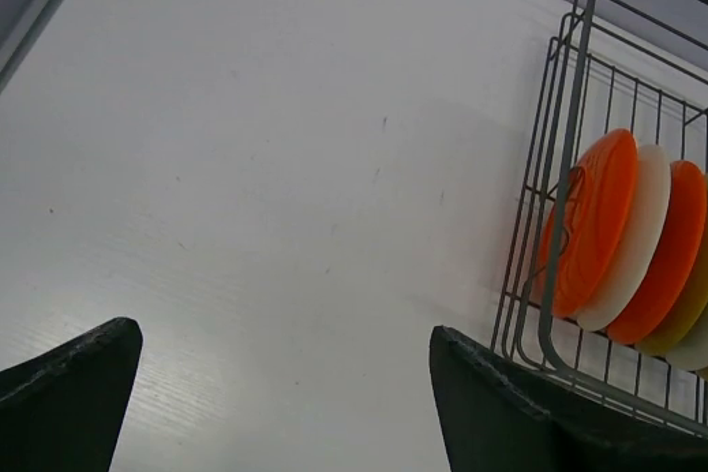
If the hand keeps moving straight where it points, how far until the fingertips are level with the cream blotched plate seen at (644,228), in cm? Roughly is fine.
Estimated 17 centimetres.
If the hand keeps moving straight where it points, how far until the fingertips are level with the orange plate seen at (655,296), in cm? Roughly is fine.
Estimated 14 centimetres.
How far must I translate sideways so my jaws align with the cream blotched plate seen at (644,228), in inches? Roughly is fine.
Just about 9 inches right.
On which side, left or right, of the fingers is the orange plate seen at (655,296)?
Looks like right.
